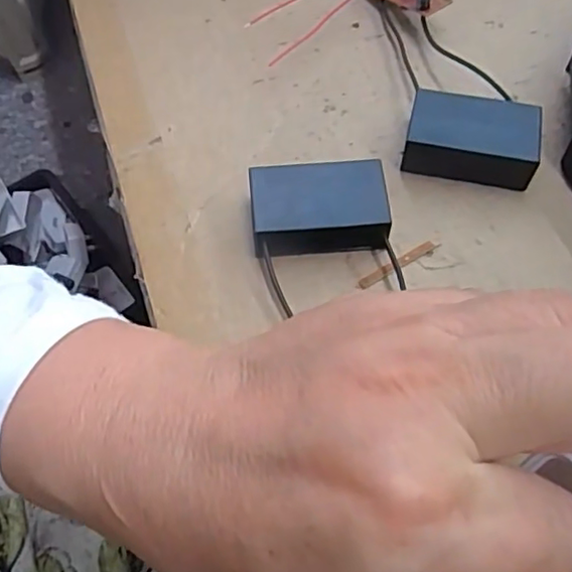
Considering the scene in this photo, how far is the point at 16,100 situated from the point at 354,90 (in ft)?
4.358

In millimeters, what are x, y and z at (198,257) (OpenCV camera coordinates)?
(-32, -11, 224)

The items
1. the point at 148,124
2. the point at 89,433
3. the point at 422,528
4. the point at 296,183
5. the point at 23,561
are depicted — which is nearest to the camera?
the point at 422,528

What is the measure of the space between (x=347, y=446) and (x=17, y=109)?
1.471m

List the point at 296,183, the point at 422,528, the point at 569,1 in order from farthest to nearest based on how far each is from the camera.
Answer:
1. the point at 569,1
2. the point at 296,183
3. the point at 422,528

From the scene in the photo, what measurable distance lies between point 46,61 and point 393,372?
1.484 meters

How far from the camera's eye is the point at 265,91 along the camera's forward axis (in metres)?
0.263

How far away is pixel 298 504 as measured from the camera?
0.114m

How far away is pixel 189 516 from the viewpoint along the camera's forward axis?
0.419 feet

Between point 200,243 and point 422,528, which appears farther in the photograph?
point 200,243

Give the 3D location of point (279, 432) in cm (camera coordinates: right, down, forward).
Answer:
(-0.1, 2.9, 12.2)

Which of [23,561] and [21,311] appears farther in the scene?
[23,561]

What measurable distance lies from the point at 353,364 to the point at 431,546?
1.43 inches

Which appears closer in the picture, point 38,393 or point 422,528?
point 422,528

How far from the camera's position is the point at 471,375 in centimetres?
11.6

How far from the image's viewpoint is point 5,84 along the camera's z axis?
1.385 meters

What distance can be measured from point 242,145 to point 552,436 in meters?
0.174

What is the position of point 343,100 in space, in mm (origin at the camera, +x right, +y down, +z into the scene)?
(25, -79, 260)

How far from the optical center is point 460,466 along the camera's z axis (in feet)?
0.362

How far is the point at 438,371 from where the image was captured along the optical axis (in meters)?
0.118

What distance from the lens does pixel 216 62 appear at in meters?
0.273

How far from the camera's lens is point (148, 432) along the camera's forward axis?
140 millimetres
